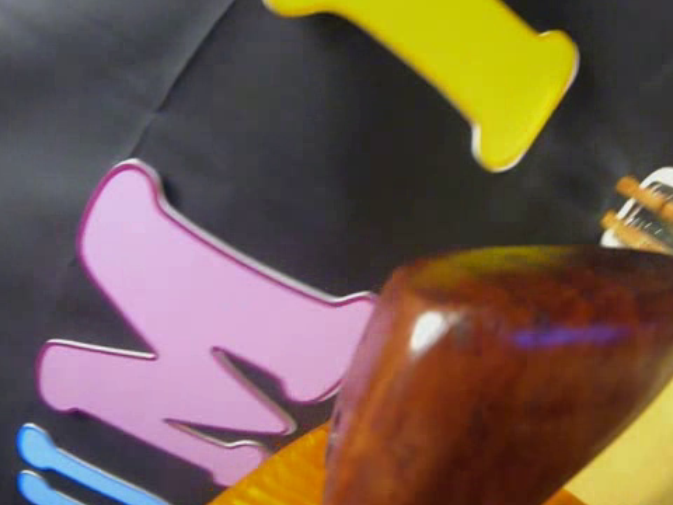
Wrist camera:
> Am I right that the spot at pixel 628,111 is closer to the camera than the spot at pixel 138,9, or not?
no
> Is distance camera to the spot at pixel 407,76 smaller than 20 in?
yes
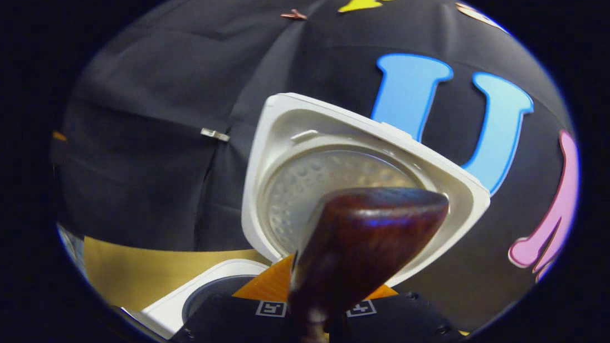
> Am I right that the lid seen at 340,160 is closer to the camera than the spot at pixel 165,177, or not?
yes
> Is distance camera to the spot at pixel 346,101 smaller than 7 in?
no
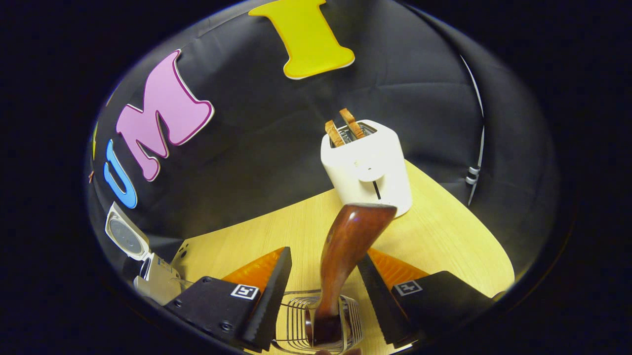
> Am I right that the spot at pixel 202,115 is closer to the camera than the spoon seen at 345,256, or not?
no
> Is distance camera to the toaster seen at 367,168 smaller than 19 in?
yes
